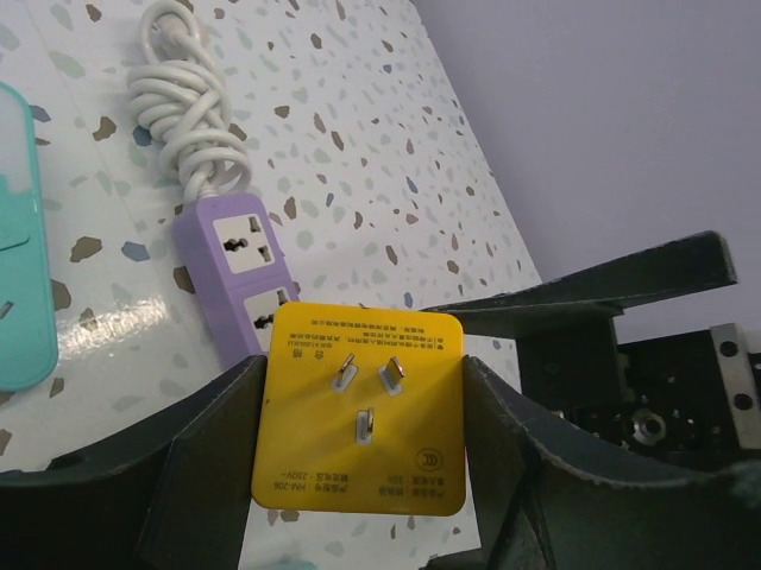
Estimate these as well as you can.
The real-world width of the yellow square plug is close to 57 millimetres.
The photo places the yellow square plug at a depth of 130 millimetres.
